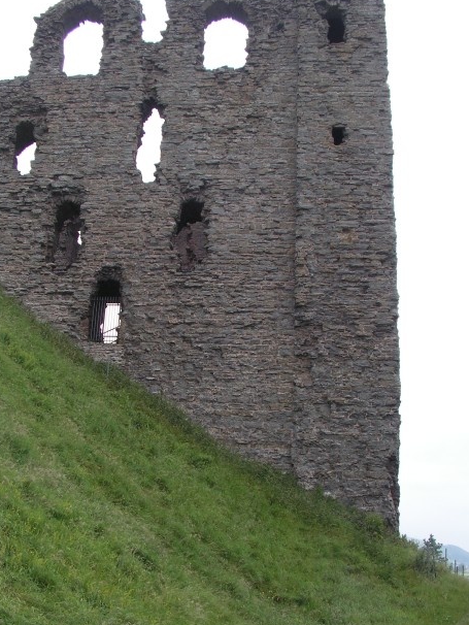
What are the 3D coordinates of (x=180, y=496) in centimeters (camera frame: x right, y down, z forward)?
(-80, 275, 1067)

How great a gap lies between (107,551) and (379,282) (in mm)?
9615

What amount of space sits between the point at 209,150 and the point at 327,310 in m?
4.96

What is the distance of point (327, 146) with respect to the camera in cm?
1657

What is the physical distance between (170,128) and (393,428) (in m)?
8.78

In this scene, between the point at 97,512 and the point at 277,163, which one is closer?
the point at 97,512

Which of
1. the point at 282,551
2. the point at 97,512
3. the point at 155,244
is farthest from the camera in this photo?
the point at 155,244

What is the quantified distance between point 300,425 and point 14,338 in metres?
5.71

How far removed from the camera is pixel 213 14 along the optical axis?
1866 cm

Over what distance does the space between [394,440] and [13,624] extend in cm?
1014

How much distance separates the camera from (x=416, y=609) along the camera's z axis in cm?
1093

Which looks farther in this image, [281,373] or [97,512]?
[281,373]

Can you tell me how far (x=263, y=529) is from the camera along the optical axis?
37.3 ft

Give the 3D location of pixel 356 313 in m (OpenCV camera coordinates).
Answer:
(2.52, 0.01, 15.02)

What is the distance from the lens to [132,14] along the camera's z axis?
61.3 ft

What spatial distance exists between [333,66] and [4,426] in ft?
40.9

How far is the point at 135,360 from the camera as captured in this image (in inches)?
610

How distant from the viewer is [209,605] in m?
7.76

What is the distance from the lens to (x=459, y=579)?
1374cm

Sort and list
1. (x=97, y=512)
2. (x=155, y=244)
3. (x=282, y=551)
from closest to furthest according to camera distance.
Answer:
1. (x=97, y=512)
2. (x=282, y=551)
3. (x=155, y=244)

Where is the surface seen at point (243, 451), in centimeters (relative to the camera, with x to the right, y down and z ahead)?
(19, 278, 1434)

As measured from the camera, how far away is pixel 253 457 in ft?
46.7
